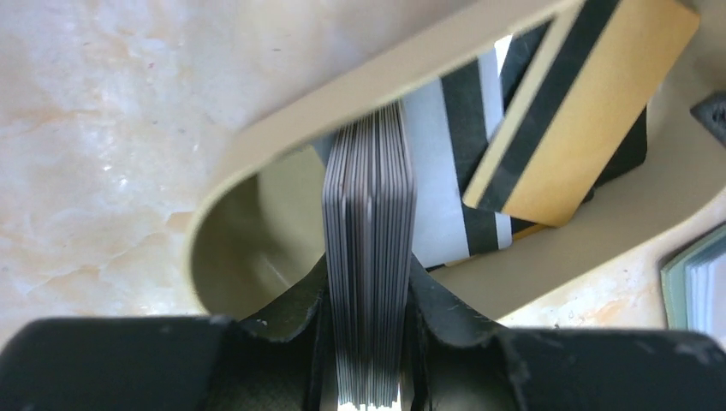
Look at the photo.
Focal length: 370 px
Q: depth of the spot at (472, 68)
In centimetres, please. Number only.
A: 11.7
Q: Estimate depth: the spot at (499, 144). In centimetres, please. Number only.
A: 13.0
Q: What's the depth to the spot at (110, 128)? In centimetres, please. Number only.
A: 11.7
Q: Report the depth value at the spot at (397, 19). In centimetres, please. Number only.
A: 12.0
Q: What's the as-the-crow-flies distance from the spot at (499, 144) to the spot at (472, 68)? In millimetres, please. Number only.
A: 29
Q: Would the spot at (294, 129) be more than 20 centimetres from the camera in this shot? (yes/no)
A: no
